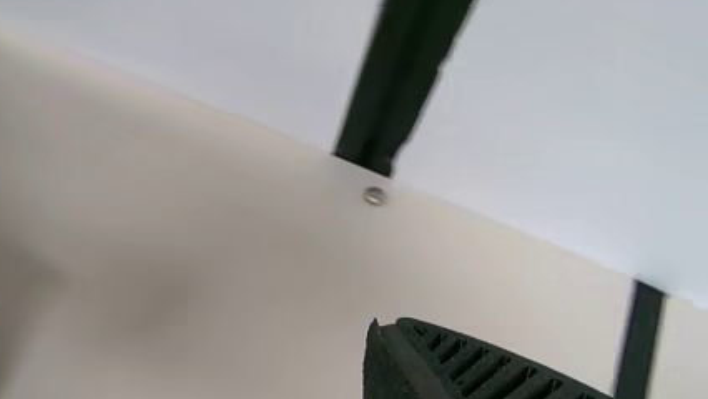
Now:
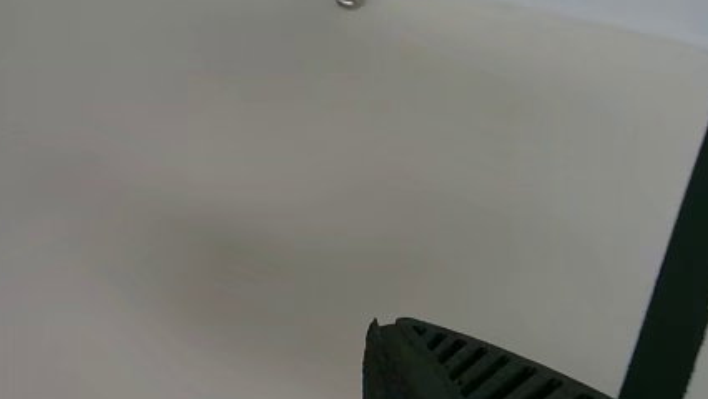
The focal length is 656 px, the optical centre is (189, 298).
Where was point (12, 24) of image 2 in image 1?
[92, 173]
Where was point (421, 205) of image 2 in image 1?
hidden
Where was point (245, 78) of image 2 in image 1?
[297, 251]
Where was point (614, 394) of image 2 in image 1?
out of view
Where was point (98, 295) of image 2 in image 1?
out of view
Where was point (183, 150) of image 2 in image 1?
[251, 306]
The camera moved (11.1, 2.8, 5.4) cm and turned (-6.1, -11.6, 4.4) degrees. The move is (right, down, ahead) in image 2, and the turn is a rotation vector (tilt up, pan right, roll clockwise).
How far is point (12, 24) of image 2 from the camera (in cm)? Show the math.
Same point in image 1: (92, 173)
Lens distortion: small
With the camera's turn undone = (92, 173) rotated by (6.1, 11.6, -4.4) degrees = (213, 103)
Parallax in x = 213 − 12 = 201 px
Pixels from centre = 213 − 189 = 24 px
Depth = (focal length × move right − pixels from centre × move ahead) ÷ parallax = (656 × 11.1 − 24 × 5.4) ÷ 201 = (7281.6 − 129.6) ÷ 201 = 7152 ÷ 201 = 35.6 cm
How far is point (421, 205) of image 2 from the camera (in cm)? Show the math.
Same point in image 1: hidden, so can't triangulate
Estimated depth ≈ 27.0 cm
